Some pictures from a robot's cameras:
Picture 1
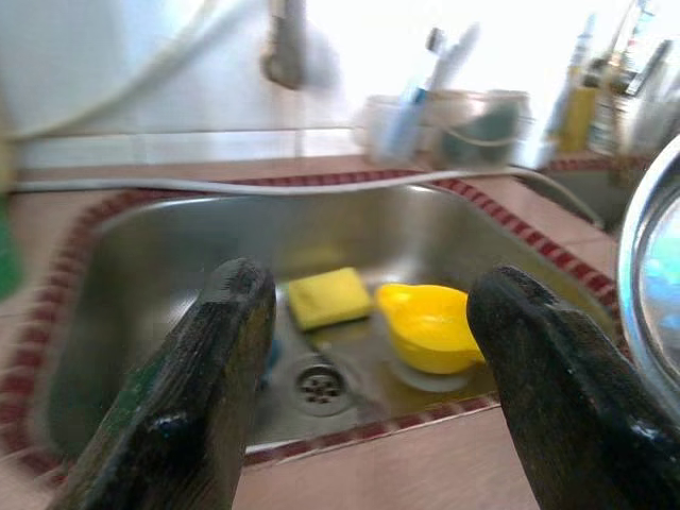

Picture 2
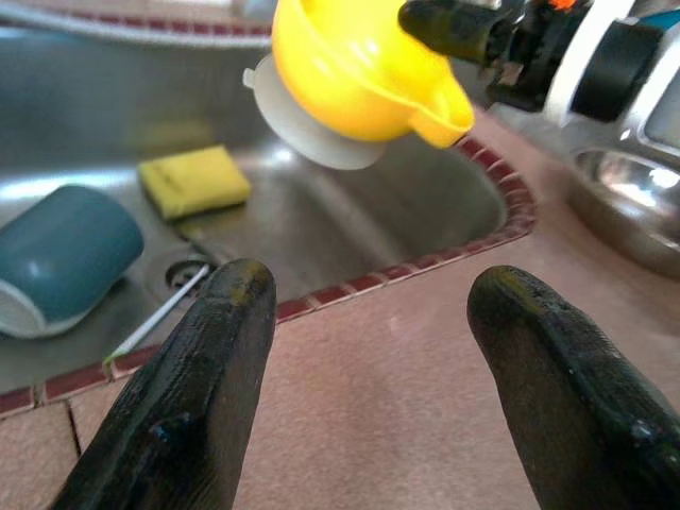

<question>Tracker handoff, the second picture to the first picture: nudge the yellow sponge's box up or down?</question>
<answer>down</answer>
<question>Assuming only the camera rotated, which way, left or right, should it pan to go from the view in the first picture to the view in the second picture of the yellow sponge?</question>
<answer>right</answer>
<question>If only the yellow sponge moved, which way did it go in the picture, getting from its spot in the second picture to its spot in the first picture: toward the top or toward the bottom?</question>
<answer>toward the bottom</answer>
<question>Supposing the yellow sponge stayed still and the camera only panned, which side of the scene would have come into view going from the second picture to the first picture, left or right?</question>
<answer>left</answer>
